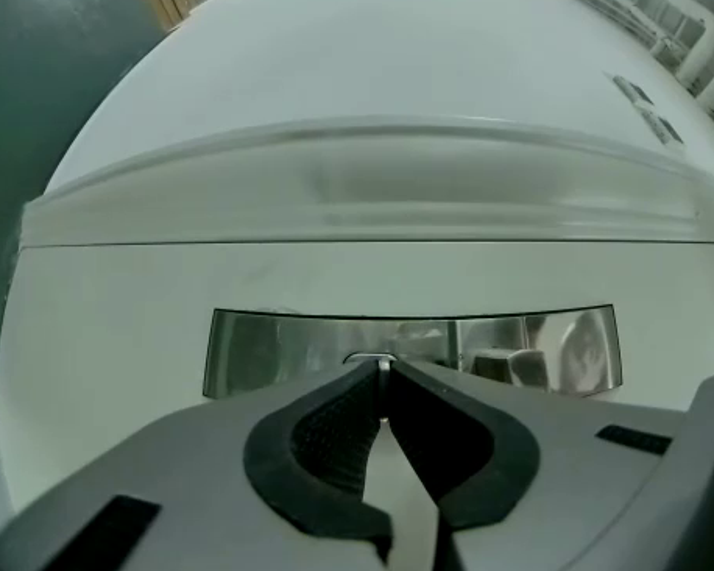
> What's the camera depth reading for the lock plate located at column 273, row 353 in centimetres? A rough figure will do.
That's 16 cm.
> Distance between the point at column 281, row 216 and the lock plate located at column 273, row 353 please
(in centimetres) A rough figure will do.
Straight line: 11 cm.
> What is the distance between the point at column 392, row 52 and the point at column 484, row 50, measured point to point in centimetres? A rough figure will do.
Somewhere around 12 cm.
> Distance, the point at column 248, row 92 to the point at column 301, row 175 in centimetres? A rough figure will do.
The distance is about 19 cm.
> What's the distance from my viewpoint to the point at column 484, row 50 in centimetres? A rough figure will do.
18 cm, roughly.
